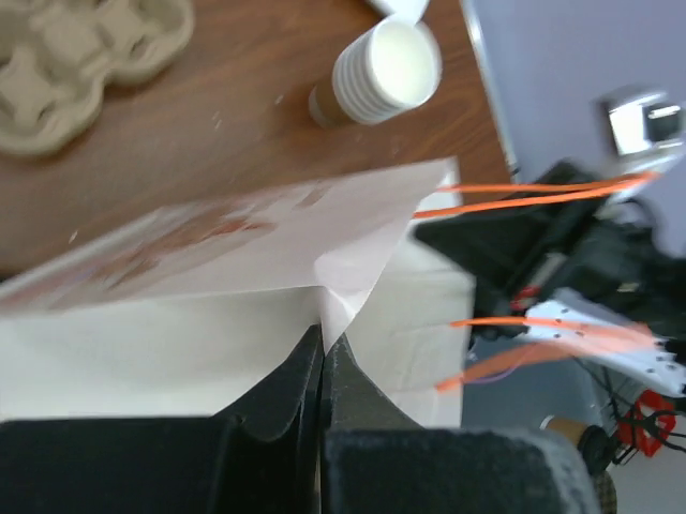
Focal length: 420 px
[INFO] more distant of the cardboard cup carrier at pixel (64, 54) / the point at (606, 24): point at (606, 24)
[INFO] farther one between the point at (595, 80) and the point at (582, 395): point at (582, 395)
[INFO] the point at (452, 238) distance from viewpoint (inches): 12.4
[INFO] distant one of the point at (536, 129), the point at (543, 287): point at (536, 129)
[INFO] the point at (532, 103) depth (inches): 28.3
